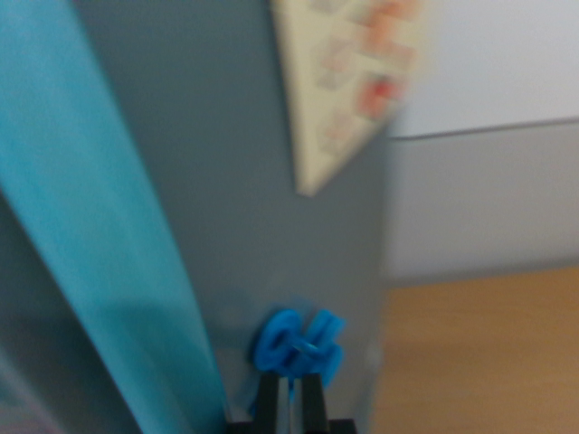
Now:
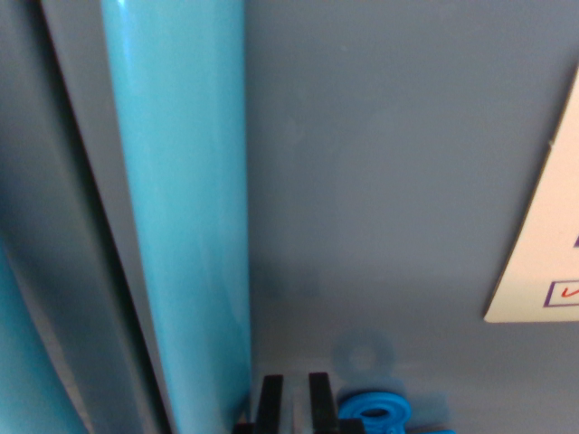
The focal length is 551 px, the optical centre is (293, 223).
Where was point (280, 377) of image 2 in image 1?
on the gripper
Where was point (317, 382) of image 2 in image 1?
on the gripper
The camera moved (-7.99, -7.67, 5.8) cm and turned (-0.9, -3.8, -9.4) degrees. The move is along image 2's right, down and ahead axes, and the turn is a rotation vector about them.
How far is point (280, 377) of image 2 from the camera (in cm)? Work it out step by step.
In image 1: it moves with the camera, so can't triangulate
Depth ≈ 14.7 cm
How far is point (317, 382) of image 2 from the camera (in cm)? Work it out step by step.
In image 1: it moves with the camera, so can't triangulate
Depth ≈ 14.0 cm
